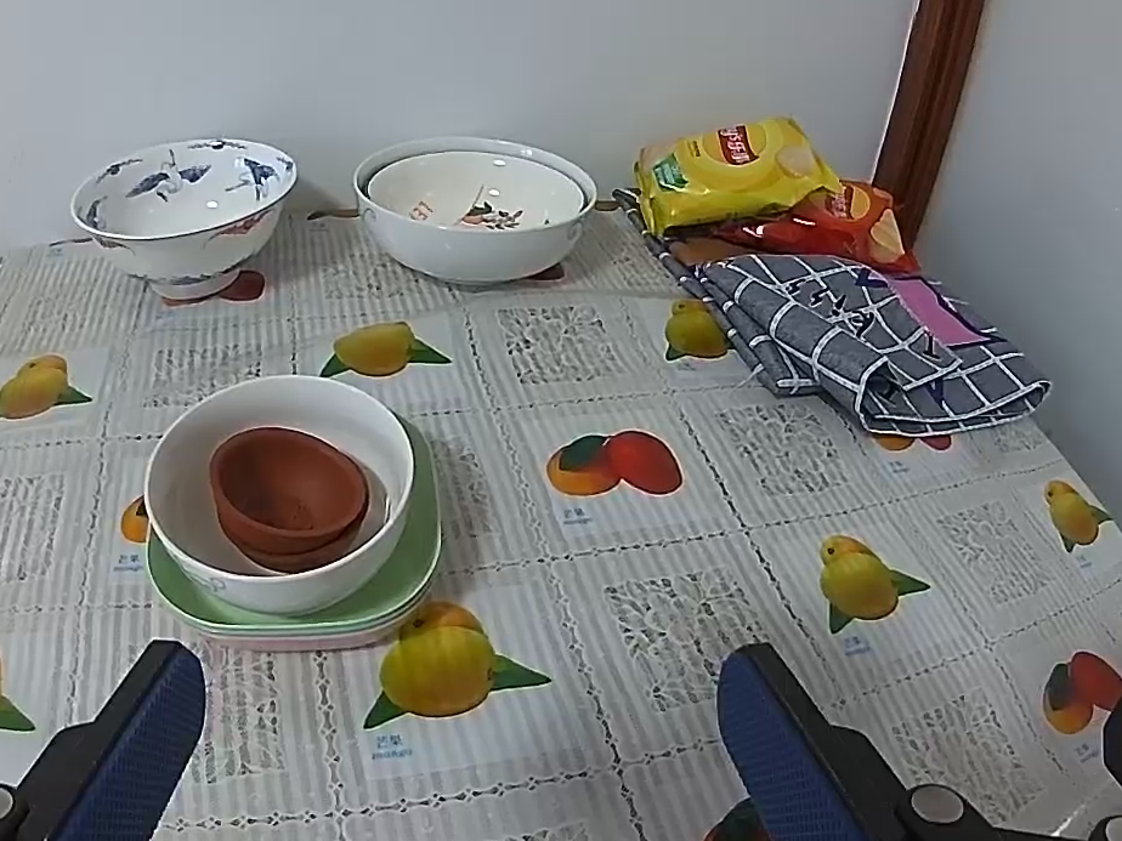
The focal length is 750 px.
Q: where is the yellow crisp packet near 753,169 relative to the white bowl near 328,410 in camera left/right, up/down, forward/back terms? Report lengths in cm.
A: 32.7 centimeters right, 23.3 centimeters up and 23.1 centimeters forward
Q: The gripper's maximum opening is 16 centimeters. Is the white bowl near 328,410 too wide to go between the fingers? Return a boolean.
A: false
